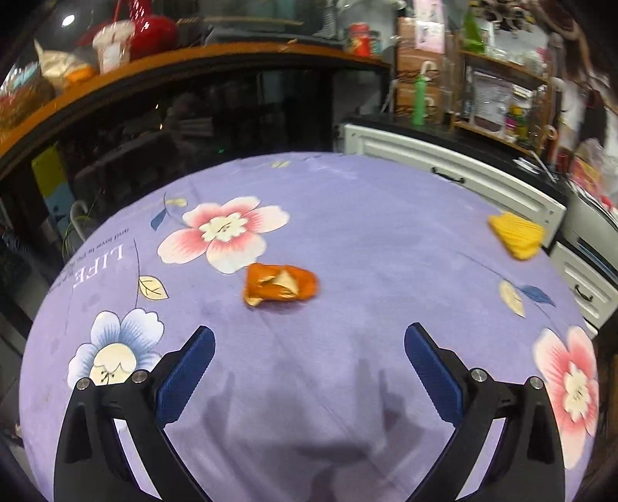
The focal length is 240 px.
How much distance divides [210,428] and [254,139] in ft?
5.028

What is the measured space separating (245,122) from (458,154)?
1238 millimetres

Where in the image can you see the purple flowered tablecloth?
(348, 239)

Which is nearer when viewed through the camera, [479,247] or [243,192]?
[479,247]

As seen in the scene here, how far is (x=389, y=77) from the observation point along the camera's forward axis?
2.523 ft

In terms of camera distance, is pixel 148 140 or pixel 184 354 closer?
pixel 184 354

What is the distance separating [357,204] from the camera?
0.301 metres

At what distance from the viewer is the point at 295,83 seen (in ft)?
3.591

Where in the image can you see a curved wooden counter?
(193, 66)

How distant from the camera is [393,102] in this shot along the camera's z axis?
2.619 ft

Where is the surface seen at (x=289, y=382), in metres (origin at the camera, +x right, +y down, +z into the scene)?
(-0.013, 0.080, 0.140)

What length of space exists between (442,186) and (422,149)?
13.42 inches

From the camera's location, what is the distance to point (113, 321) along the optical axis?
16.9cm

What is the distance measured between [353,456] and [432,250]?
0.209m

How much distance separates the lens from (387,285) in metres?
0.198

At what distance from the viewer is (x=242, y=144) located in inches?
53.07

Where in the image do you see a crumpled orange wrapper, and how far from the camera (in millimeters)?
(280, 286), 182 millimeters

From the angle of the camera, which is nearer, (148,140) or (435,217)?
(435,217)

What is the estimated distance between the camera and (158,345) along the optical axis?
0.156 m

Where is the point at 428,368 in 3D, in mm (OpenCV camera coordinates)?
(49, 44, 80)
